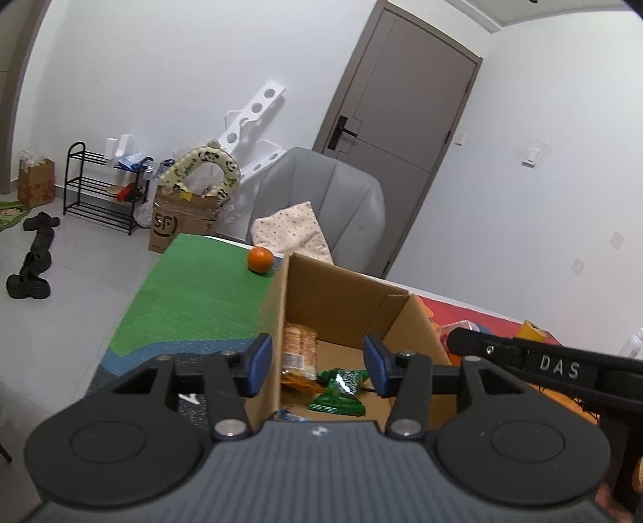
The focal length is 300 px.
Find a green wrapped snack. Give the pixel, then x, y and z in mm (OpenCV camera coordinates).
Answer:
(342,388), at (21, 111, 263)

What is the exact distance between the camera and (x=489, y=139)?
4.799 feet

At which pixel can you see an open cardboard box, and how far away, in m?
[342,294], 0.342 m

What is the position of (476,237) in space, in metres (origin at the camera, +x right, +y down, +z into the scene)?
(0.840, -0.171, 1.454)

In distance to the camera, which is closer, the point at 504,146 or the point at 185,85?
the point at 504,146

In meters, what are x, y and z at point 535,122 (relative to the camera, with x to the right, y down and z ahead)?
(1.107, -0.749, 1.109)

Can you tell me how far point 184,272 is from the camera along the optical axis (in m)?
0.388

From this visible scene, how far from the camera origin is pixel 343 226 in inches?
43.79

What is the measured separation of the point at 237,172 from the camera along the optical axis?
1.497 metres

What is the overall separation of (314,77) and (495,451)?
1.972 metres

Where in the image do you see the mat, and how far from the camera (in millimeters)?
(193, 290), 363 millimeters

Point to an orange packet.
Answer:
(299, 346)

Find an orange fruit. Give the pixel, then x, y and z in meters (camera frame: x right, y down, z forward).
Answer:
[260, 260], at (-0.090, -0.014, 0.455)

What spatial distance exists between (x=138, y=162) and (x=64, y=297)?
35.61 inches

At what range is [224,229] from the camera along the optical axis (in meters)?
1.838

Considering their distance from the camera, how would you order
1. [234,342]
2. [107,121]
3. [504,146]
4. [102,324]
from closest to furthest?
[234,342] < [102,324] < [504,146] < [107,121]

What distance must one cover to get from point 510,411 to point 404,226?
2202mm

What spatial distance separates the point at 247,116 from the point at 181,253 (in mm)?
1456

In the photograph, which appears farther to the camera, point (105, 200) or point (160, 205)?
point (105, 200)

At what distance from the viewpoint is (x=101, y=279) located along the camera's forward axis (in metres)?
1.260

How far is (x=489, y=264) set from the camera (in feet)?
4.312

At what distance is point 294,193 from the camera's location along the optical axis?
1.060 metres
